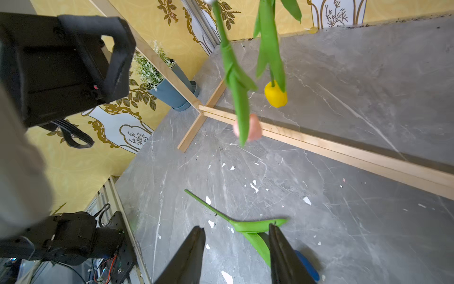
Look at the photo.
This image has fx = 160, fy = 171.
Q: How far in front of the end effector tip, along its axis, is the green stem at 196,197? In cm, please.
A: 22.4 cm
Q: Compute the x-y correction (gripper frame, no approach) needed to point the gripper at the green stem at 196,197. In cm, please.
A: 8.7 cm left, 19.3 cm down
